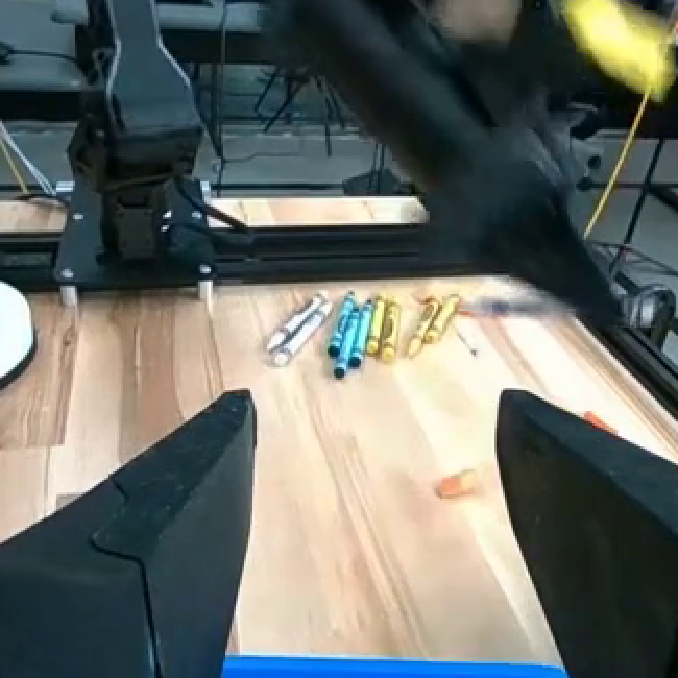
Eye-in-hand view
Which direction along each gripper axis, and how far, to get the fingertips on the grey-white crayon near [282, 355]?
Left: 40 mm, down: 154 mm and forward: 351 mm.
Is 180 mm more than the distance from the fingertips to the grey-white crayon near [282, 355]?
No.
